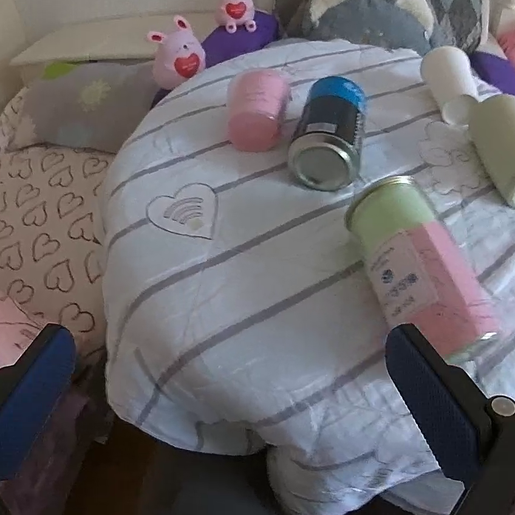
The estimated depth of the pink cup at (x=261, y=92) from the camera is 0.346 meters.
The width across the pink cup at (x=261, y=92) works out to 0.055 meters.
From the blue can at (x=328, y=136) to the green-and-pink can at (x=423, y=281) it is 0.143 meters.
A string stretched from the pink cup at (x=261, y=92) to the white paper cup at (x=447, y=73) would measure 0.236 meters.
